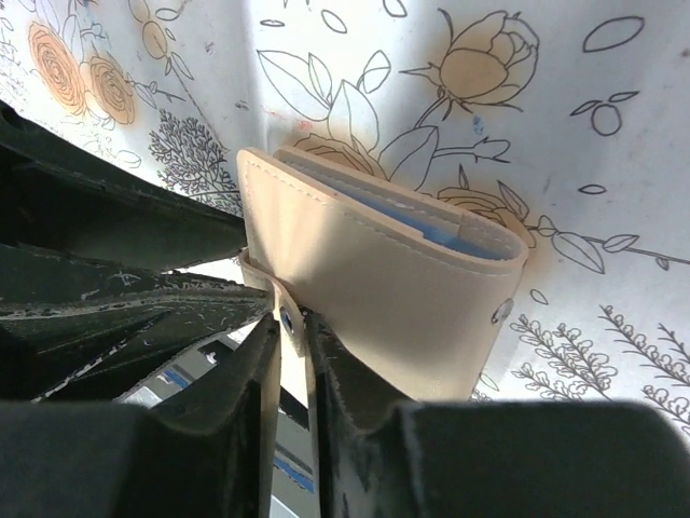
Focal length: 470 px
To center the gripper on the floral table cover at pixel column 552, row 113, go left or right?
right
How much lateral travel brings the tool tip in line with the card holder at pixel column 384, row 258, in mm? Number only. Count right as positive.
23
